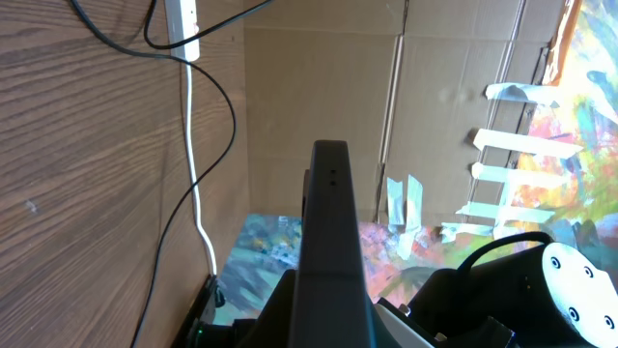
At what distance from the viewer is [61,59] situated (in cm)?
27.8

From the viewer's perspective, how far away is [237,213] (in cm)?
90.8

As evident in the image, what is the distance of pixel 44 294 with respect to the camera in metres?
0.276

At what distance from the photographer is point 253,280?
1.243 meters

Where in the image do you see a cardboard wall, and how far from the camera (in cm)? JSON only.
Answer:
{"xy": [319, 87], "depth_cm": 94.1}

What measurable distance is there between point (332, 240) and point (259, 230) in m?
1.109

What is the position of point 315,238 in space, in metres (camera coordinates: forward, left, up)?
(0.080, -0.001, -0.016)

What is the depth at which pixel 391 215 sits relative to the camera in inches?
42.82

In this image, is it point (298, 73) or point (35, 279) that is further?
point (298, 73)

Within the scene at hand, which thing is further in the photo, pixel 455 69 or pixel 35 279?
pixel 455 69

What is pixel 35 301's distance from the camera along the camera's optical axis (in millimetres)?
266

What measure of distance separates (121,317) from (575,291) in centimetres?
45.2

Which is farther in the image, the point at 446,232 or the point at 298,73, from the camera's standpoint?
the point at 446,232

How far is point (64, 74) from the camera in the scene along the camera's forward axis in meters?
0.283

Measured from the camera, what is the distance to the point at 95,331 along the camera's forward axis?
0.342 metres

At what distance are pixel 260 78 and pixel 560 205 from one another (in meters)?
1.065

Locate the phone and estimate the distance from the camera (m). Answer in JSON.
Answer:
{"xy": [331, 232], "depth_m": 0.082}

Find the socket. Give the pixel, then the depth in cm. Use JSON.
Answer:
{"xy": [184, 19], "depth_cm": 46.5}

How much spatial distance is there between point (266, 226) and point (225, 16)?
702 mm

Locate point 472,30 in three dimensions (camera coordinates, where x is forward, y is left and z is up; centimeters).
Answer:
(86.3, -45.1, 39.9)
